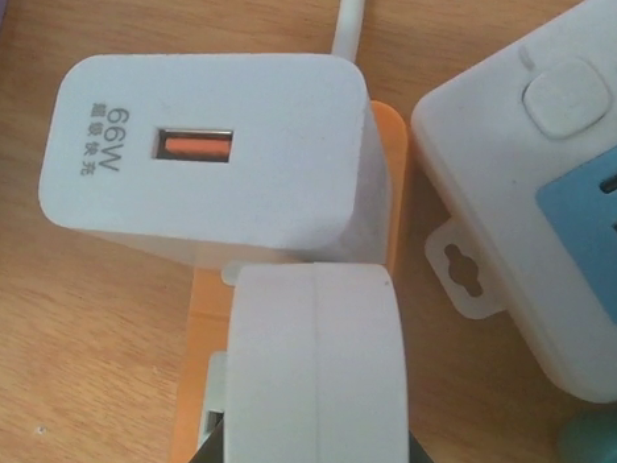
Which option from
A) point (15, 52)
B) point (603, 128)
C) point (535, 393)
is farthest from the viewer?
point (15, 52)

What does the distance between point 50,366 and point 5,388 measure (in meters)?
0.019

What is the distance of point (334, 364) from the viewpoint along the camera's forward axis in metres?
0.060

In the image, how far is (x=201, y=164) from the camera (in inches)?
2.97

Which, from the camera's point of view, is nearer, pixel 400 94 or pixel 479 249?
pixel 479 249

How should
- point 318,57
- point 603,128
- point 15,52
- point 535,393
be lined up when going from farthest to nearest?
1. point 15,52
2. point 535,393
3. point 603,128
4. point 318,57

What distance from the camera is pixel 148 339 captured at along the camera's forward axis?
0.162 meters

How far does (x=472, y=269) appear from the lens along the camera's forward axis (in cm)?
13.7

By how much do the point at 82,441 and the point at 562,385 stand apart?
0.464 feet

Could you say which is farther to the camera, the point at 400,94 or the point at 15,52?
the point at 15,52

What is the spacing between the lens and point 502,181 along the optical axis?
0.371 feet

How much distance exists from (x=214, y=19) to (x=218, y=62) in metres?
0.108

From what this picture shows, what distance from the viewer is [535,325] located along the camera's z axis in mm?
109

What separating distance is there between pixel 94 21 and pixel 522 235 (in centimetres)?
16.2

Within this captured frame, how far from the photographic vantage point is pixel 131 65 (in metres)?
0.081

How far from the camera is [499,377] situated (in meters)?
0.135

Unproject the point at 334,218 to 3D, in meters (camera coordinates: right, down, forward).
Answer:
(0.003, -0.002, 0.070)

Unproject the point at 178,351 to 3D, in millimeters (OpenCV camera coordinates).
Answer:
(-40, 37, 158)

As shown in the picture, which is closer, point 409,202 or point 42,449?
point 409,202

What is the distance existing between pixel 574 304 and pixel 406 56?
8.6cm

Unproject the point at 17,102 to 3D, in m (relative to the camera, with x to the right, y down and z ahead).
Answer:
(-0.106, -0.047, 0.189)

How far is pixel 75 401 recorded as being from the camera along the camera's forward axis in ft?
0.541

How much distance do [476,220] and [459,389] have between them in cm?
5.0
